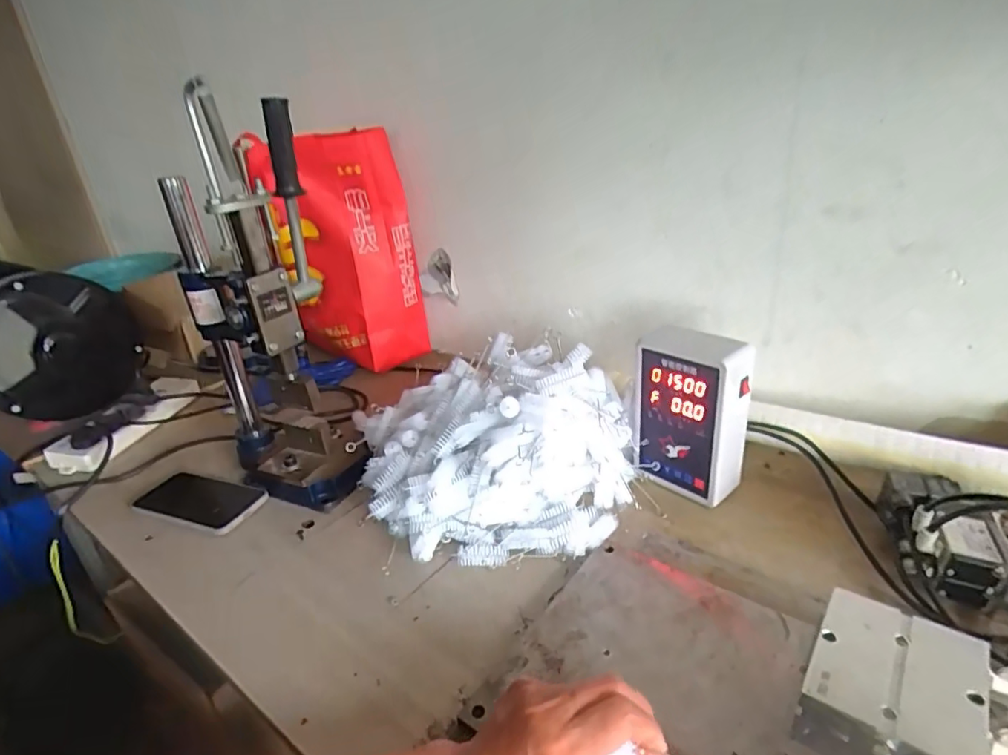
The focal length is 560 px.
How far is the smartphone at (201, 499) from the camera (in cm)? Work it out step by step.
Edge pixels: (132, 505), (268, 495)
True size parallel to the image plane ≈ 16.8 cm
Apparent size = √((268 - 132)² + (505 - 495)²) = 136 px
Depth = focal length × true size / apparent size = 560 × 16.8 / 136 = 69.2 cm
